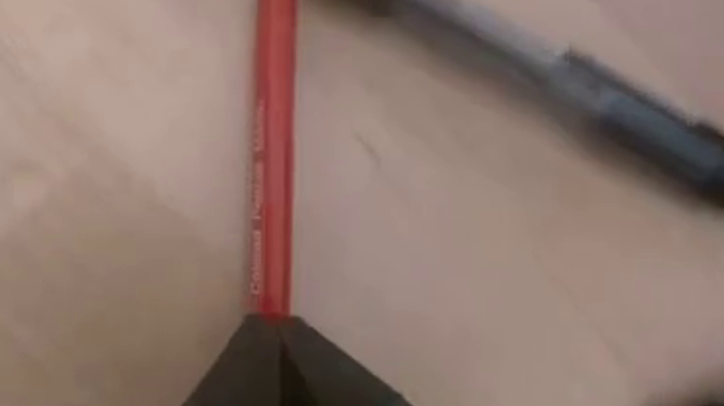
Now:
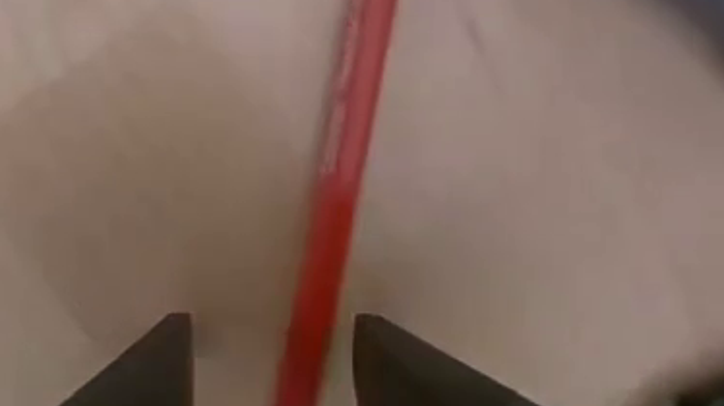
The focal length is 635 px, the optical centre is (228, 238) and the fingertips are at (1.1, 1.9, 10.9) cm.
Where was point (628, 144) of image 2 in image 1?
[522, 224]
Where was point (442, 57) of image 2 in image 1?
[343, 176]
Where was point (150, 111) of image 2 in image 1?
[89, 252]
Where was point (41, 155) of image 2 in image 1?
out of view
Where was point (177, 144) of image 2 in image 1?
[116, 279]
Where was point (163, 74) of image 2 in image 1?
[98, 218]
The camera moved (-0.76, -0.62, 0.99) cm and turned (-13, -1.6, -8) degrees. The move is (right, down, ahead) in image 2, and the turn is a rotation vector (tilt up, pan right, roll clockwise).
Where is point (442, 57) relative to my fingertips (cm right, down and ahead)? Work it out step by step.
In image 1: (343, 176)
Lens distortion: small
Corrected for the turn = (343, 176) rotated by (13, 1.6, 8) degrees = (386, 44)
Shift in x = 386 − 442 = -56 px
Pixels from centre = 386 − 228 = 158 px
Depth = (focal length × move right − pixels from centre × move ahead) / shift = (635 × (-0.76) − 158 × 0.99) / (-56) = (-482.6 − 156.42) / (-56) = -639.02 / (-56) = 11.4 cm
Right of the camera = (x − centre x) × depth / focal length = (442 − 228) × 11.4 / 635 = 3.8 cm
Down from the camera = (y − centre y) × depth / focal length = (57 − 238) × 11.4 / 635 = -3.2 cm
From the fingertips = (right, down, depth) − fingertips = (3.8, -3.2, 11.4) − (1.1, 1.9, 10.9) = (2.7, -5.1, 0.5) cm
Between the fingers? no
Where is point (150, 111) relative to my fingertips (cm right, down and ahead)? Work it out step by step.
In image 1: (89, 252)
Lens distortion: small
Corrected for the turn = (89, 252) rotated by (13, 1.6, 8) degrees = (114, 88)
Shift in x = 114 − 150 = -36 px
Pixels from centre = 114 − 228 = -114 px
Depth = (focal length × move right − pixels from centre × move ahead) / shift = (635 × (-0.76) − (-114) × 0.99) / (-36) = (-482.6 − (-112.86)) / (-36) = -369.74 / (-36) = 10.3 cm
Right of the camera = (x − centre x) × depth / focal length = (150 − 228) × 10.3 / 635 = -1.3 cm
Down from the camera = (y − centre y) × depth / focal length = (111 − 238) × 10.3 / 635 = -2.1 cm
From the fingertips = (right, down, depth) − fingertips = (-1.3, -2.1, 10.3) − (1.1, 1.9, 10.9) = (-2.4, -4.0, -0.6) cm
Between the fingers? no
